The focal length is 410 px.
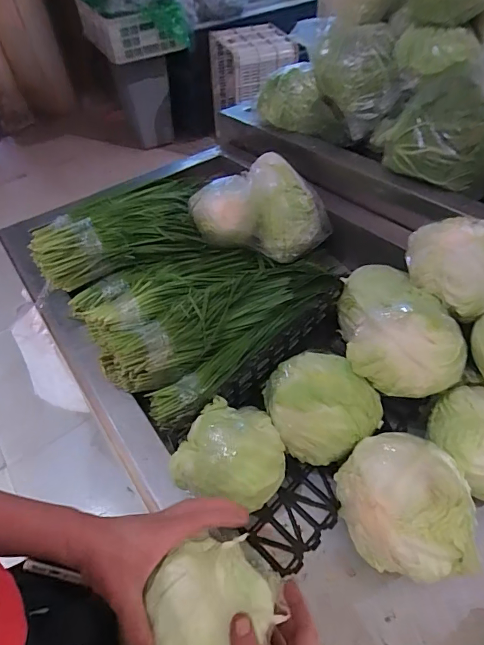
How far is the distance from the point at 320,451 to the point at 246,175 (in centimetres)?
52.6

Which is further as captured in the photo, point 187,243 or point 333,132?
point 333,132

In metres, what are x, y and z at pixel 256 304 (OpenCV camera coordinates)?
(0.025, -0.030, 0.675)

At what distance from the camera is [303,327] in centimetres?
63.4

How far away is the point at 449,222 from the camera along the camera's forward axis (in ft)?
1.846

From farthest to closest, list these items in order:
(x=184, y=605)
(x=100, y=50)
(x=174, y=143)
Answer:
1. (x=174, y=143)
2. (x=100, y=50)
3. (x=184, y=605)

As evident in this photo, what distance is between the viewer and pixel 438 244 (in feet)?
1.801

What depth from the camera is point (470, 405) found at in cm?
51.4

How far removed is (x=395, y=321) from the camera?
19.73 inches

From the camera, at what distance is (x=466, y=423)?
0.500 m

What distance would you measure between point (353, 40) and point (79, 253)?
631 millimetres

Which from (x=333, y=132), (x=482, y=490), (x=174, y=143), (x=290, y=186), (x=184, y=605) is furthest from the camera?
(x=174, y=143)

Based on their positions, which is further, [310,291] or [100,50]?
[100,50]

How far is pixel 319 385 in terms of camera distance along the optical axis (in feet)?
1.659

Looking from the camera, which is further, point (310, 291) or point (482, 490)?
point (310, 291)

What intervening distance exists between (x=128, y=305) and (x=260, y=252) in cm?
26.6

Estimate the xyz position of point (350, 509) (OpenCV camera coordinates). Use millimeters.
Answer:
(125, 215, 473)

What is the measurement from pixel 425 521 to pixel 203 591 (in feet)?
0.762

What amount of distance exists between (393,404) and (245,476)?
12.00 inches

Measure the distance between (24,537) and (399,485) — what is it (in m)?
0.363

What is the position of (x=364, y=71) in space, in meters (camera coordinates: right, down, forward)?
(0.225, -0.462, 0.756)

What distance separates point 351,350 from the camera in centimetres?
53.2

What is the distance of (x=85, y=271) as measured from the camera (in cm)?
69.8
